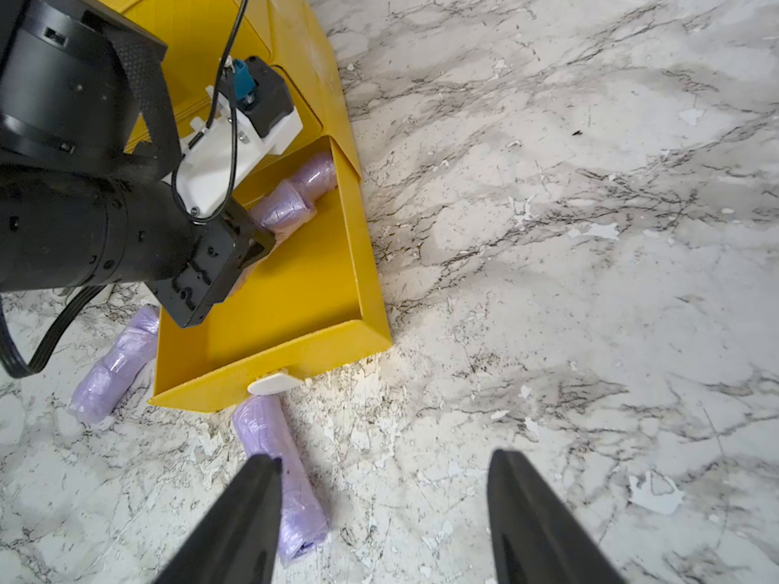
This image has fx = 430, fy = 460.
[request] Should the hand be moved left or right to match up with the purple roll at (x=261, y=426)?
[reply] Left.
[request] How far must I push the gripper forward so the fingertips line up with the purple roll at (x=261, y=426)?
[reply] Approx. 165 millimeters.
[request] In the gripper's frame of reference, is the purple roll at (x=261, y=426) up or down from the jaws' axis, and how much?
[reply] Down 174 millimeters.
